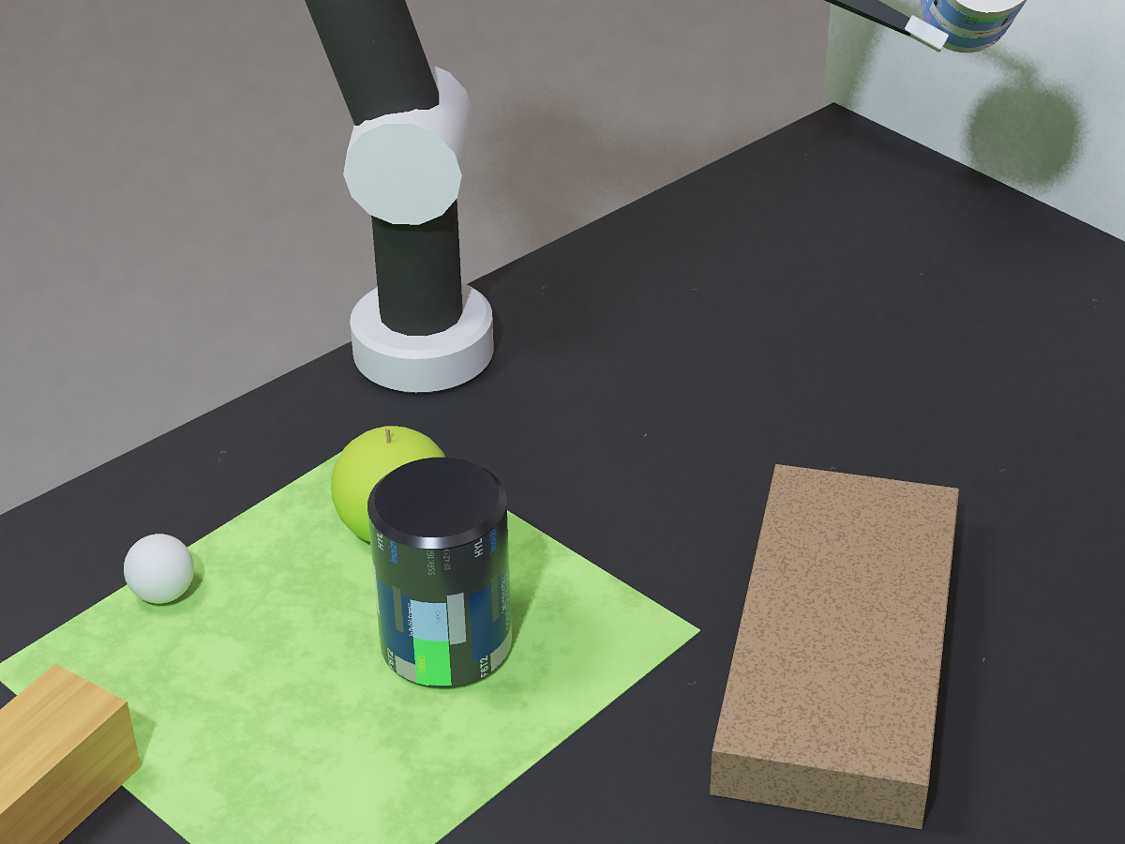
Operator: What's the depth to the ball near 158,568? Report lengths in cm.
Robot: Somewhere near 110.2 cm.
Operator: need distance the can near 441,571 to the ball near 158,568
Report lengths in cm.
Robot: 18.7 cm
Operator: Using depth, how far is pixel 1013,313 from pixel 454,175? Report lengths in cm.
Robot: Just about 41.9 cm.
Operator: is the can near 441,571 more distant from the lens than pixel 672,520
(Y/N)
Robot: N
